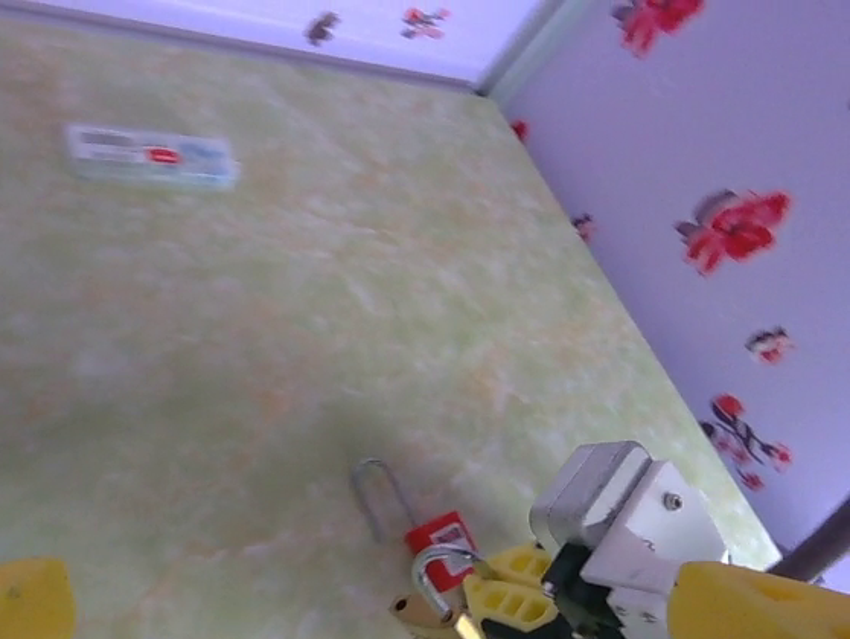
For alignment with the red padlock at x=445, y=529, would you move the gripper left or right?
right
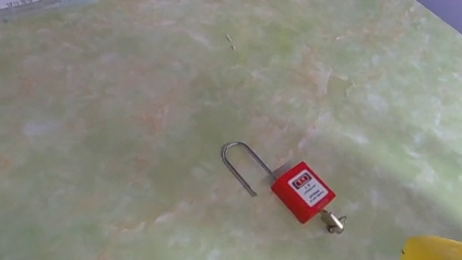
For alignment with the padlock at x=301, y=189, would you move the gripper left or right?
right
